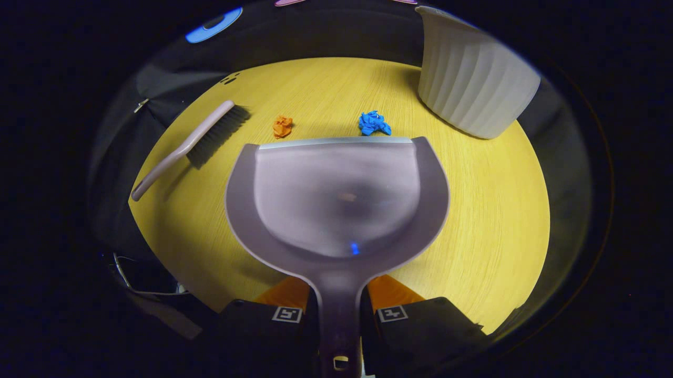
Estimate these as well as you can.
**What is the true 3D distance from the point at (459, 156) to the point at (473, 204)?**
My estimate is 8.1 centimeters.

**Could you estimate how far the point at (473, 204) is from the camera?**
Somewhere near 15.9 centimeters.

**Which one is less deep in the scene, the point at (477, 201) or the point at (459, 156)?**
Going with the point at (477, 201).

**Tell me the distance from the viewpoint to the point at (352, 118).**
22.7 centimeters, roughly.

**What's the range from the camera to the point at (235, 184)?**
I'd say 14.8 centimeters.

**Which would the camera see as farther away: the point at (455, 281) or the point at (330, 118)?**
I'd go with the point at (330, 118).

